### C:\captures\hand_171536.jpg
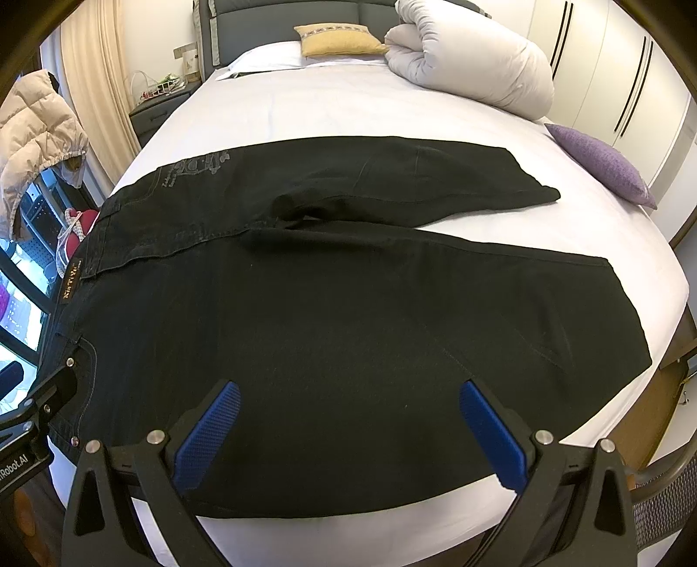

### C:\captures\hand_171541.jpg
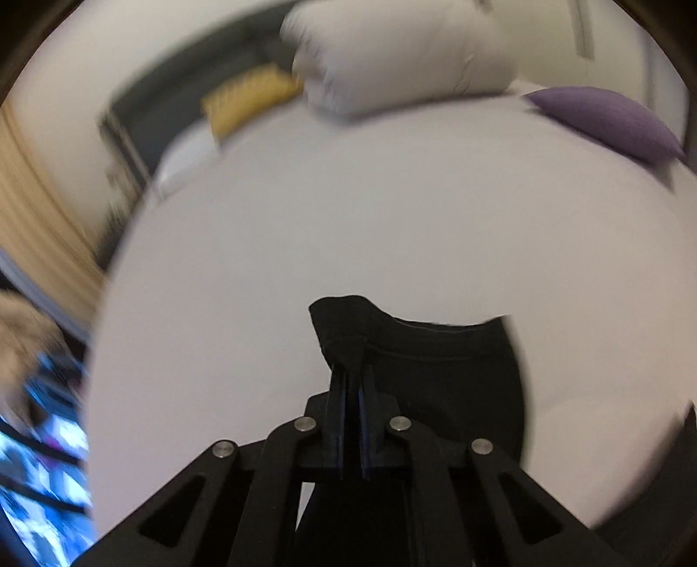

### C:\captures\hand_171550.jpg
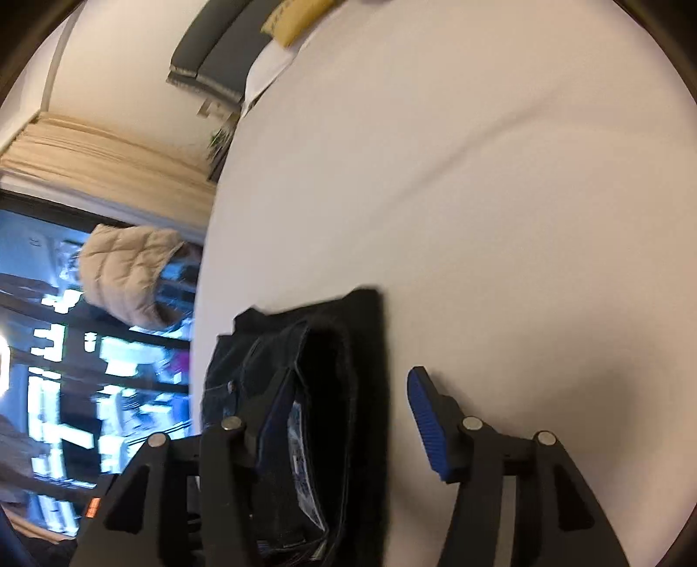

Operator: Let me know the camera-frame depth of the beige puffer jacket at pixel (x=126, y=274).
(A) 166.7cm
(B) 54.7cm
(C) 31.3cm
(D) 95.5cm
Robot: D
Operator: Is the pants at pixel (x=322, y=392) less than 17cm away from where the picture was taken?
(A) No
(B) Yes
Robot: B
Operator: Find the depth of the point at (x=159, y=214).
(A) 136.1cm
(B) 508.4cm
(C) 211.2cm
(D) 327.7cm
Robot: A
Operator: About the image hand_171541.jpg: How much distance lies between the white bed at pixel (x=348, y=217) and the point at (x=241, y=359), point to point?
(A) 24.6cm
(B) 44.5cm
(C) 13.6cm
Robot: A
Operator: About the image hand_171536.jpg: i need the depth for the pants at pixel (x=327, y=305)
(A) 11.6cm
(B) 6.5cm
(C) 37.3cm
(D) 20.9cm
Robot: D
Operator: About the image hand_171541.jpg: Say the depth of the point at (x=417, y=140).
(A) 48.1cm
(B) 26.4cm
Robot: A
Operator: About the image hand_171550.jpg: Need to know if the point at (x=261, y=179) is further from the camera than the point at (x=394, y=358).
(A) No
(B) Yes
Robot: B
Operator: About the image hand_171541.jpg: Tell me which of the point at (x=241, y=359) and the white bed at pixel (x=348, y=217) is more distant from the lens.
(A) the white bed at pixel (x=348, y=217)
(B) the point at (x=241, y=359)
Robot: A
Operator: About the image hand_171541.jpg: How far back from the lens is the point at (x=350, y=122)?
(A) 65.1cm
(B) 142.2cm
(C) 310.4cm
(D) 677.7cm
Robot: A
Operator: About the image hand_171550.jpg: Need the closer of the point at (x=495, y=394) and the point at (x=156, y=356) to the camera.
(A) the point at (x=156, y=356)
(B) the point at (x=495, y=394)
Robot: B
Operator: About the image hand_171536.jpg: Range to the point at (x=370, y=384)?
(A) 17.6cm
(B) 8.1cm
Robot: A
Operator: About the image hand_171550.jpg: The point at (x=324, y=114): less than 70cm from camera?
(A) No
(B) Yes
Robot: B
